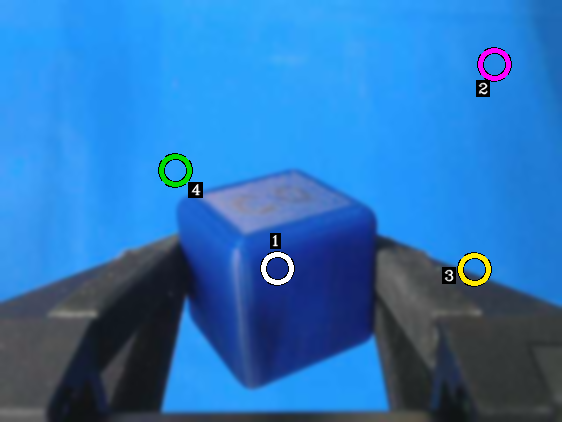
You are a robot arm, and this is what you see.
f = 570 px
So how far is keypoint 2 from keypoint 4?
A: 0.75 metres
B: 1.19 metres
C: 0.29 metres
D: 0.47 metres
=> C
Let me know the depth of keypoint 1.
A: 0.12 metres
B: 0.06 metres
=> A
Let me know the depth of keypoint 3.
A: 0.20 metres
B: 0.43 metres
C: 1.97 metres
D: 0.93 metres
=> B
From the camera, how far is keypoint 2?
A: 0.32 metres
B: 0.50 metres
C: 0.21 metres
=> B
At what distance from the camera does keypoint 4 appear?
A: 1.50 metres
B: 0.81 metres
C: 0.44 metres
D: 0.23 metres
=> C
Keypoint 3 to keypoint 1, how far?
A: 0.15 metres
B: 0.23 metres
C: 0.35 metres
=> C
